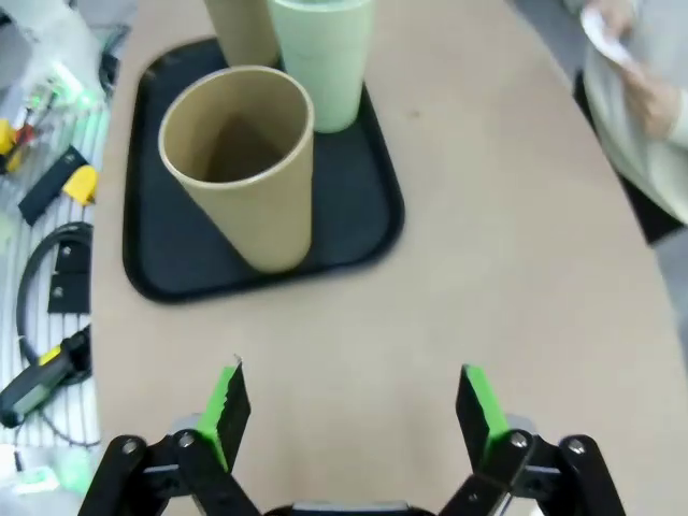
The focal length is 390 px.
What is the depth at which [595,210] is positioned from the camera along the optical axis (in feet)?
1.196

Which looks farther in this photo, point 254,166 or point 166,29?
point 166,29

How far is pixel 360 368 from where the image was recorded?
0.307 m

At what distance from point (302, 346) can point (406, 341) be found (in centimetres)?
8.6

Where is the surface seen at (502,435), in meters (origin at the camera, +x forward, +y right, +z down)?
(0.093, 0.042, 0.045)

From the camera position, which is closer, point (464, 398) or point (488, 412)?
point (488, 412)

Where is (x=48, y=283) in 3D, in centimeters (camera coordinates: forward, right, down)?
(47.2, -45.4, 2.1)

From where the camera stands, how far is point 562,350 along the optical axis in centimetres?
31.4

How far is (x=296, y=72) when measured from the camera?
291mm

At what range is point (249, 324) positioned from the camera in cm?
31.7

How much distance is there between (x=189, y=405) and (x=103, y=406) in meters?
0.088

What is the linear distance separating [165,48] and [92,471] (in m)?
0.575

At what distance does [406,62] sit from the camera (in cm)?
42.0

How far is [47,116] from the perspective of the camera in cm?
54.1

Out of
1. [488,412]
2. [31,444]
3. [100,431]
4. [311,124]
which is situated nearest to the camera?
[488,412]

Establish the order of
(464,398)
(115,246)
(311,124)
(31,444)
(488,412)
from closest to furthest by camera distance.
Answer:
(488,412)
(464,398)
(311,124)
(115,246)
(31,444)

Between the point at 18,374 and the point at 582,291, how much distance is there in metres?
0.699

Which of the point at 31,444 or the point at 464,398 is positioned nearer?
the point at 464,398

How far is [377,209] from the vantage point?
347 millimetres

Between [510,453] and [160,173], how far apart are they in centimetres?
38.9

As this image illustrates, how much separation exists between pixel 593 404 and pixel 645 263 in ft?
0.577

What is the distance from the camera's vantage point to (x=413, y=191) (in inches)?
14.21

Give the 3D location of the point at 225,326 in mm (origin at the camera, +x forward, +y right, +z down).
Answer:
(315, -102, 48)
